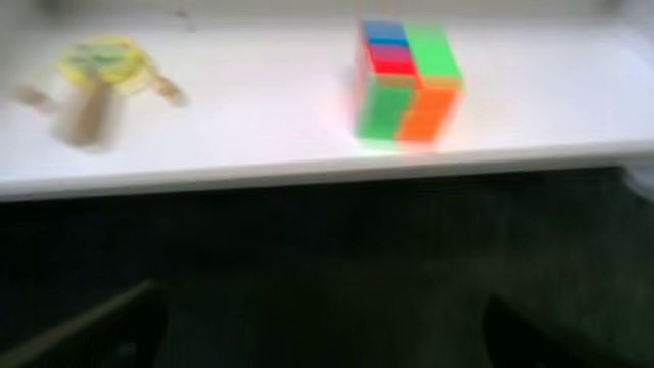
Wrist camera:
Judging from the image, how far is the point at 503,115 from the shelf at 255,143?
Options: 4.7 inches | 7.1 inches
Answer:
7.1 inches
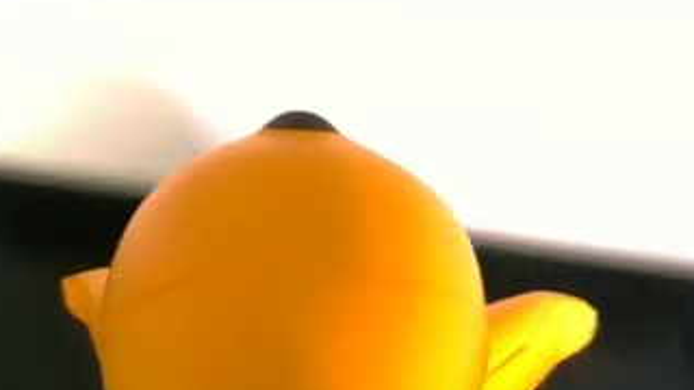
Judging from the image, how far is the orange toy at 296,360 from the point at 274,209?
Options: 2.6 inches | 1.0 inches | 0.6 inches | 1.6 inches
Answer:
0.6 inches
